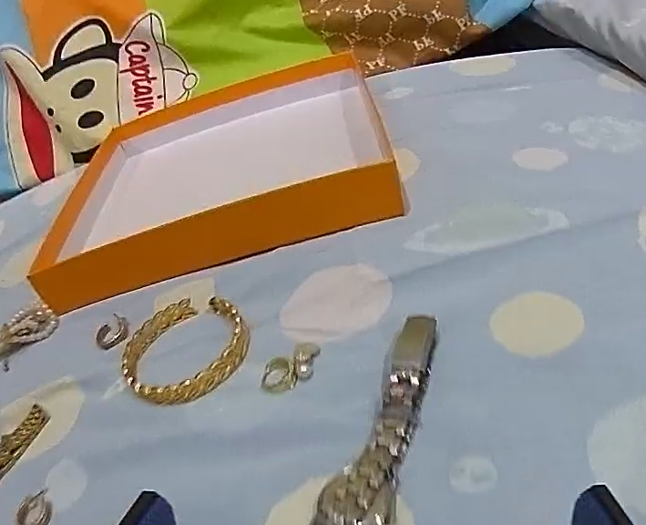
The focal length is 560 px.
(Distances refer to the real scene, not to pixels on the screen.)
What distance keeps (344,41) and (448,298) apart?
1.243 ft

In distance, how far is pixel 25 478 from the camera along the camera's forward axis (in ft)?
0.690

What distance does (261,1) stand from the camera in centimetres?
53.2

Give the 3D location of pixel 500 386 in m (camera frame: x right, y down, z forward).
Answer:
(0.060, 0.041, 0.181)

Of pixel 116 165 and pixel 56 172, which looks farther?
pixel 56 172

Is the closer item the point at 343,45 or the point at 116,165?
the point at 116,165

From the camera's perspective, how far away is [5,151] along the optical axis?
54.3 centimetres

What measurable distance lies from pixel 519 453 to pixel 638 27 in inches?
13.29

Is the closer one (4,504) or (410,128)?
(4,504)

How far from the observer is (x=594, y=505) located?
0.088m

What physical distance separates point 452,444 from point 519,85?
29.9 centimetres

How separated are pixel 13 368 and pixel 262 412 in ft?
0.554

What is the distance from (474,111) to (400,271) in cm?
16.6

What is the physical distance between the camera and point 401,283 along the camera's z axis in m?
0.238

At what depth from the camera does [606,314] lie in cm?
19.1

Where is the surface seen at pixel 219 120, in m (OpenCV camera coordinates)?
(-0.086, -0.118, 0.450)

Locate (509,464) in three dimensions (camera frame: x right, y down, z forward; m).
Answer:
(0.057, 0.061, 0.157)

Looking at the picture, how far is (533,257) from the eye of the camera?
0.747ft

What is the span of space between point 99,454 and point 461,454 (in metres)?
0.144

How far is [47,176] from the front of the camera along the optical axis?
0.544m

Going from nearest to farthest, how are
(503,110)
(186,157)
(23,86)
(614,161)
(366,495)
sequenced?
1. (366,495)
2. (614,161)
3. (503,110)
4. (186,157)
5. (23,86)

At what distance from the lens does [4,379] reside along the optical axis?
272 mm

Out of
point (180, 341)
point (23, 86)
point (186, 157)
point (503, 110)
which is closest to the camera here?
point (180, 341)
